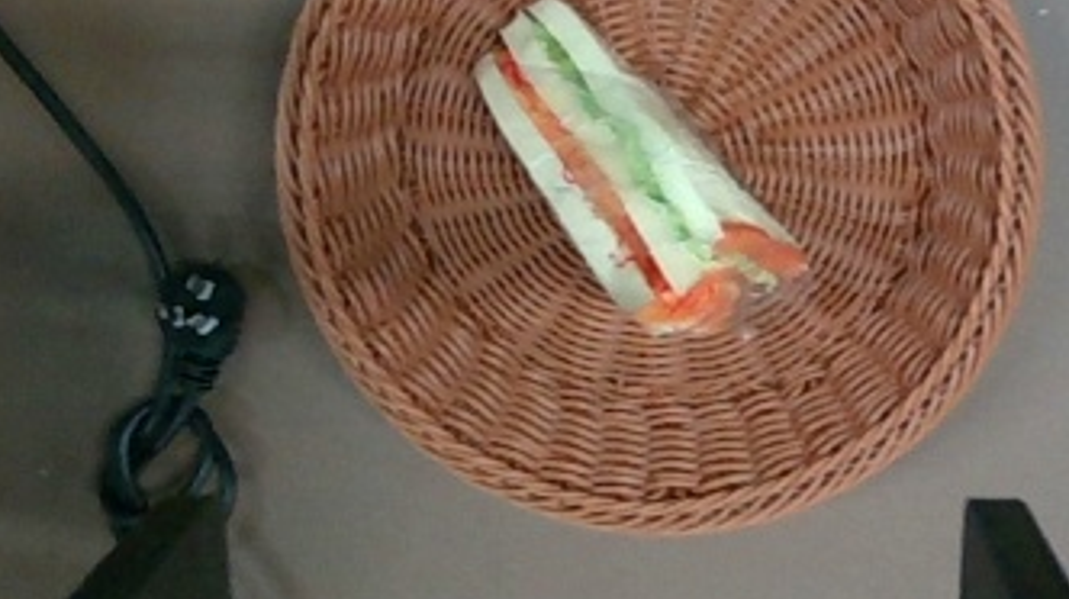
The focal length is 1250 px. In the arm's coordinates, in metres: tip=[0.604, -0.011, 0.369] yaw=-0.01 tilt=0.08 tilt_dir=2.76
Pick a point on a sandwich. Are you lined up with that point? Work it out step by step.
Sandwich: at (632, 159)
Going straight down, the gripper lands at: (728, 128)
Offset right in the picture: about -0.029 m
Offset up in the picture: about 0.002 m
Picture right, in the arm's axes = (cos(yaw), sin(yaw)) = (cos(-0.01), sin(-0.01)) = (1.000, -0.010)
Picture up, in the arm's axes = (-sin(yaw), cos(yaw)) = (0.010, 1.000)
Move = offset right * picture right + offset up * picture up = -0.029 * (1.000, -0.010) + 0.002 * (0.010, 1.000) = (-0.029, 0.002) m
New position = tip + move = (0.604, -0.011) + (-0.029, 0.002) = (0.575, -0.009) m
Distance to move = sqrt((-0.029)^2 + 0.002^2) = 0.029 m
Lined up (within 0.02 m)? 0.029 >= 0.02, so no
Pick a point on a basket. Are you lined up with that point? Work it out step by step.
Basket: at (384, 297)
Going straight down, the gripper lands at: (728, 128)
Offset right in the picture: about -0.139 m
Offset up in the picture: about -0.066 m
Picture right, in the arm's axes = (cos(yaw), sin(yaw)) = (cos(-0.01), sin(-0.01)) = (1.000, -0.010)
Picture up, in the arm's axes = (-sin(yaw), cos(yaw)) = (0.010, 1.000)
Move = offset right * picture right + offset up * picture up = -0.139 * (1.000, -0.010) + (-0.066) * (0.010, 1.000) = (-0.140, -0.065) m
New position = tip + move = (0.604, -0.011) + (-0.140, -0.065) = (0.464, -0.076) m
Distance to move = sqrt((-0.140)^2 + (-0.065)^2) = 0.154 m
Lined up (within 0.02 m)? 0.154 >= 0.02, so no
